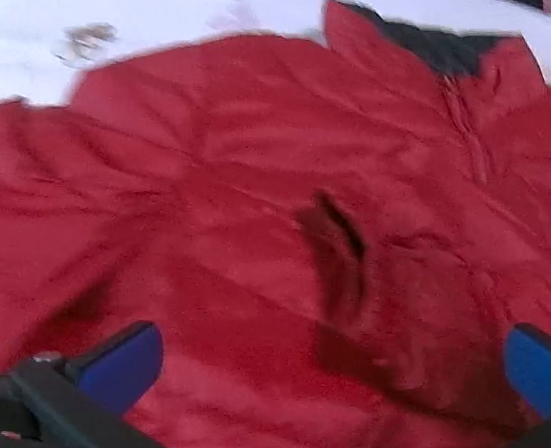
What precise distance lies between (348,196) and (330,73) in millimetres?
92

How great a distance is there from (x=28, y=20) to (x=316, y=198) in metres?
0.260

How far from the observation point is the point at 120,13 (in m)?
0.364

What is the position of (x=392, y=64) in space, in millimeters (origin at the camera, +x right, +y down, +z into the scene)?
(75, -104, 334)

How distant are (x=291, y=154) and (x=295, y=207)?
0.034 m

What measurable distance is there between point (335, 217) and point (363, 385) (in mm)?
86

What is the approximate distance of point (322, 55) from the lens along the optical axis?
32.4 centimetres

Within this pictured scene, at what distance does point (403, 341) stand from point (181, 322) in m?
0.090

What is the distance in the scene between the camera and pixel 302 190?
259 millimetres

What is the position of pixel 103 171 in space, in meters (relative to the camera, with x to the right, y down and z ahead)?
(-0.078, -0.023, 0.235)

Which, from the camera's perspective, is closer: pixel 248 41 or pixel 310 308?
pixel 310 308

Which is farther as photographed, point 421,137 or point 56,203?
point 421,137

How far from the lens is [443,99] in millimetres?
335

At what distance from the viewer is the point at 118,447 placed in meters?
0.070

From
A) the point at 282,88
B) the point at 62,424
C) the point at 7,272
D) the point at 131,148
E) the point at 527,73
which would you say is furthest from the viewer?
the point at 527,73

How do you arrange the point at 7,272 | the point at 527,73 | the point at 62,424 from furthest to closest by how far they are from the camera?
the point at 527,73, the point at 7,272, the point at 62,424

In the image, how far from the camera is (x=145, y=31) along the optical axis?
1.163 ft

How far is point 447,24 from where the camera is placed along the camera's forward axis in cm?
44.1

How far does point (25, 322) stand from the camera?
18.2 cm

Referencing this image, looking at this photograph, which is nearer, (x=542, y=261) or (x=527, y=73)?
(x=542, y=261)

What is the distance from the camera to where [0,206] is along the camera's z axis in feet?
0.688

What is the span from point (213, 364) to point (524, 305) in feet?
0.506

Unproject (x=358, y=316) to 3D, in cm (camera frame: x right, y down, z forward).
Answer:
(3.4, 3.9, 22.0)
